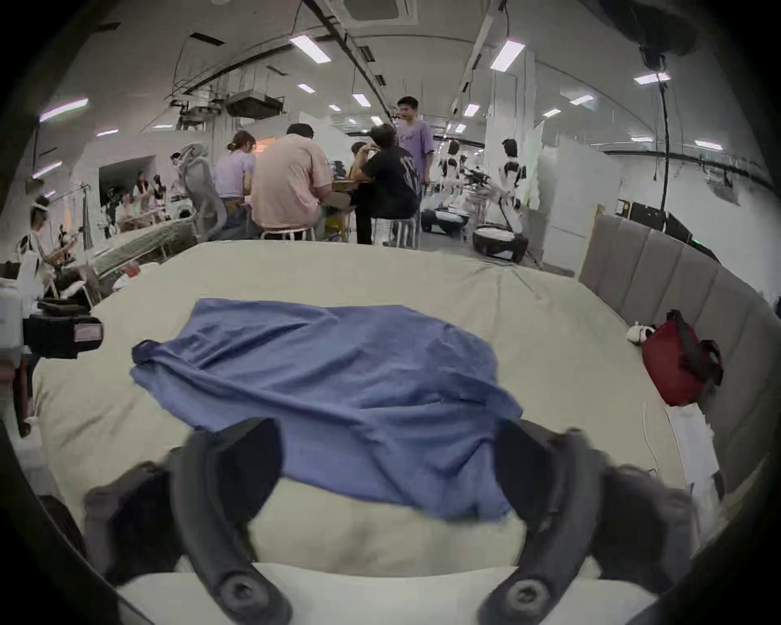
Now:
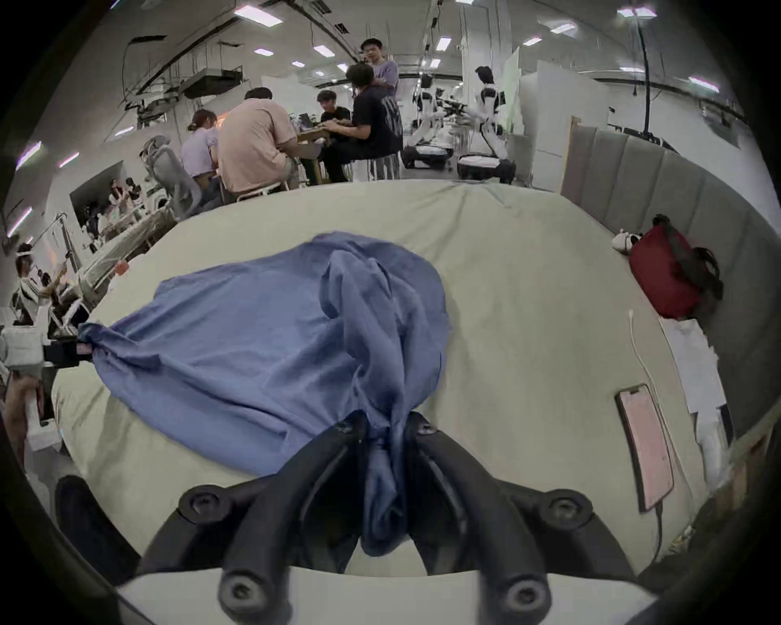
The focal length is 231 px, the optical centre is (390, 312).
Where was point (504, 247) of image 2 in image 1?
[543, 344]
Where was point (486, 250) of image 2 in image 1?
[529, 348]
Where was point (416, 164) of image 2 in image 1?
[433, 228]
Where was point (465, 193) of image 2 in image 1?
[499, 278]
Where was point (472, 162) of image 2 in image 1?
[489, 234]
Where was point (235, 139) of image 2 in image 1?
[273, 173]
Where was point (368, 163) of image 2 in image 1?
[392, 223]
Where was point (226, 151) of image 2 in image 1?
[263, 183]
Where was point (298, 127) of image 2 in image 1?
[333, 174]
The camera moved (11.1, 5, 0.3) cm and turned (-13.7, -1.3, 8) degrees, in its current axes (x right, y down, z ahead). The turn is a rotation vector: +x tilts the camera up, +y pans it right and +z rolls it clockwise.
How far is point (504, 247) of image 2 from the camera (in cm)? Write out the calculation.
In image 1: (543, 344)
Lens distortion: too large to triangulate
Depth by eye ≈ 41.3 cm
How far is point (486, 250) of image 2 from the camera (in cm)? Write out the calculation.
In image 1: (529, 348)
Lens distortion: too large to triangulate
Depth by eye ≈ 40.3 cm
